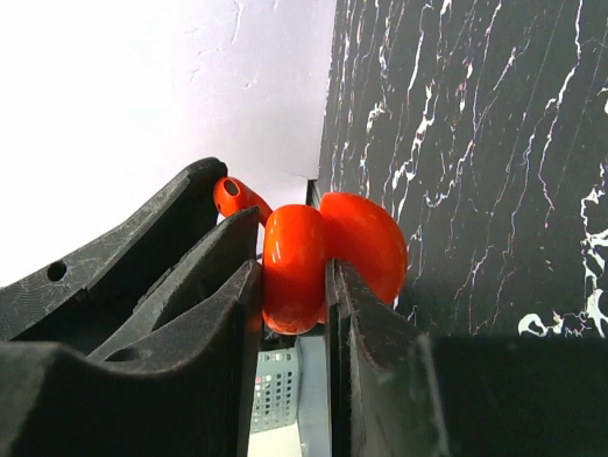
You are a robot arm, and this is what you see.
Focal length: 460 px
Which has the lower depth value, pixel (228,92) or pixel (397,76)?
pixel (397,76)
Along the viewing direction, how far away is pixel (400,198), in centimeters?
41.0 cm
So is pixel (295,375) further from the camera than 130 cm, would you say? (Y/N)
N
How much larger is the depth of pixel (90,223) than that of pixel (607,110), in centimeters?
65.9 cm
What depth would a depth sensor at the camera report for pixel (510,208), in centimeters?
24.5 cm
How far does pixel (400,198) sit from pixel (90,223), in centimeters?
63.8 cm
how far is pixel (228,92) from pixel (607,110) in real life
[centimeters]
63.4 cm
